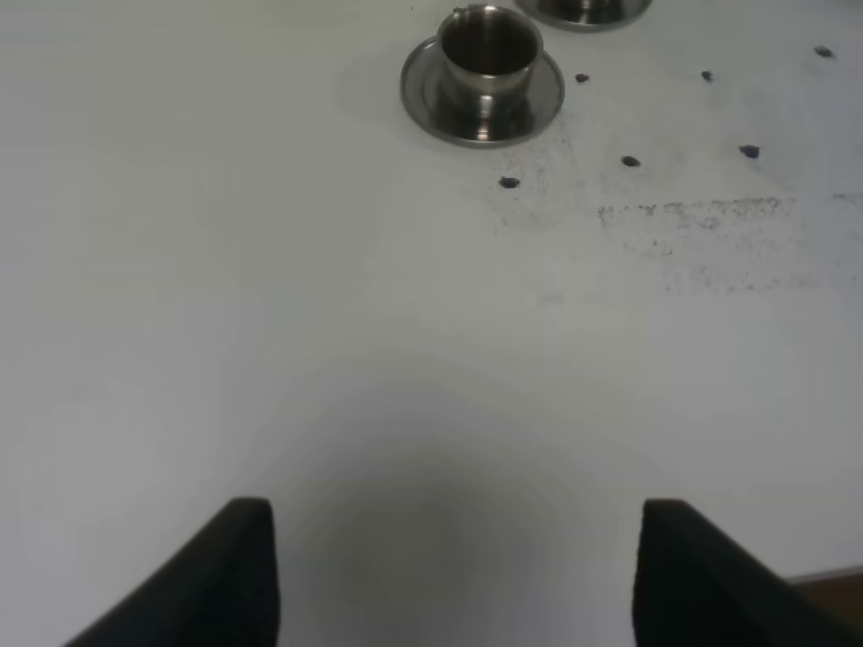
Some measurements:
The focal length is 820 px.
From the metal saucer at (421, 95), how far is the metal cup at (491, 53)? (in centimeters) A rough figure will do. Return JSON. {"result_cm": 5}
